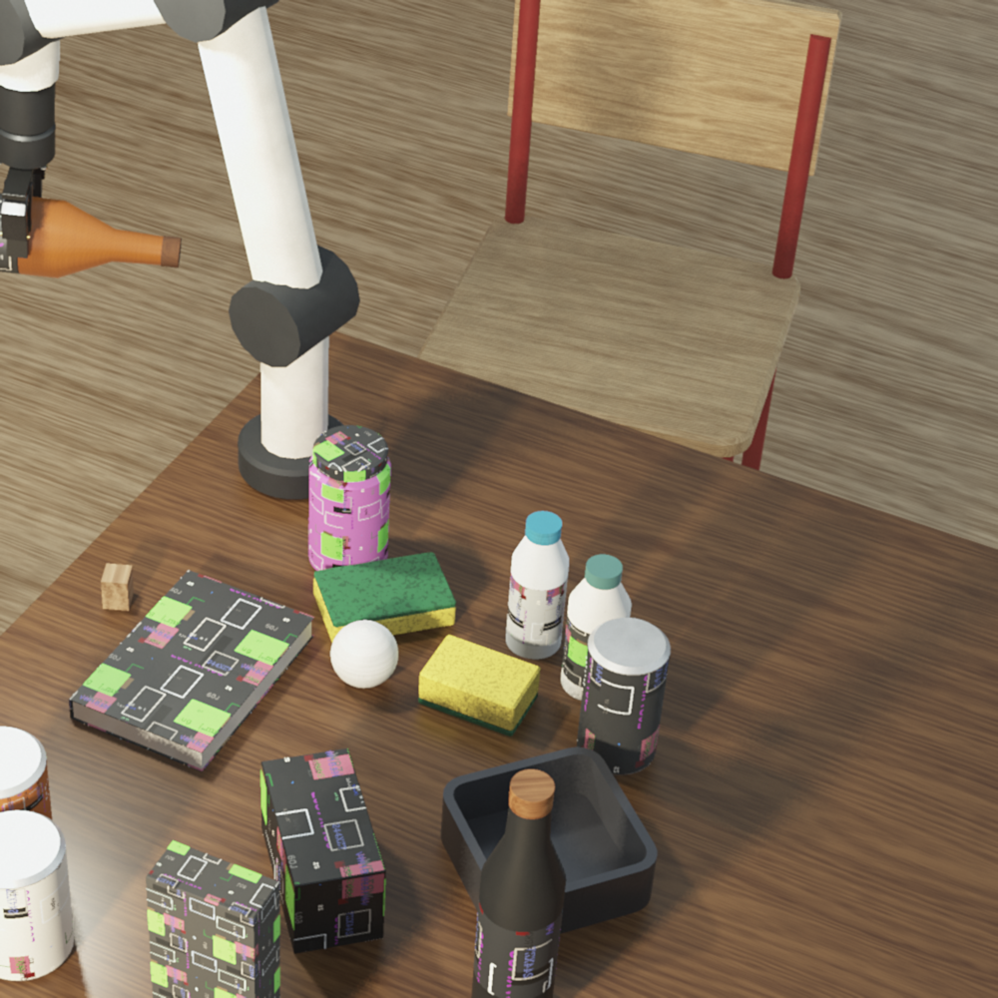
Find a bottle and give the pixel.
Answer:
(538, 589)

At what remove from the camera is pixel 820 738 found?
75.05 inches

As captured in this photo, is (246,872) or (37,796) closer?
(246,872)

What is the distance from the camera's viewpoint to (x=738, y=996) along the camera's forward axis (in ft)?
5.543

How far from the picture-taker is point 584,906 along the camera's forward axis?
1.716 m

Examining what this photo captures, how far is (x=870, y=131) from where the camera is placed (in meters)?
4.328

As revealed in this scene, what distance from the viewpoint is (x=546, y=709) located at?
6.280 ft

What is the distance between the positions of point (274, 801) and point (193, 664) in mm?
227

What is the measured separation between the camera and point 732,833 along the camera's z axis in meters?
1.816

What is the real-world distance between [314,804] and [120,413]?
189.0 centimetres

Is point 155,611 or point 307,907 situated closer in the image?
point 307,907

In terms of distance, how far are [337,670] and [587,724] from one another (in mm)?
219

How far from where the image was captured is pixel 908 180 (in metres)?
4.195

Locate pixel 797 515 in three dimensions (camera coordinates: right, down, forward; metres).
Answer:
(0.282, 0.016, 2.135)

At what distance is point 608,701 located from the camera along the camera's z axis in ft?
5.922

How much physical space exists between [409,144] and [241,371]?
77.6 centimetres

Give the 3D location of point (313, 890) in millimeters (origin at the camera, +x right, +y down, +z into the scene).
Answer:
(-136, 287, 1656)

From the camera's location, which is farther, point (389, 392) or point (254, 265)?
point (389, 392)

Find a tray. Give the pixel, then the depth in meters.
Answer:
(581, 833), 1.803 meters
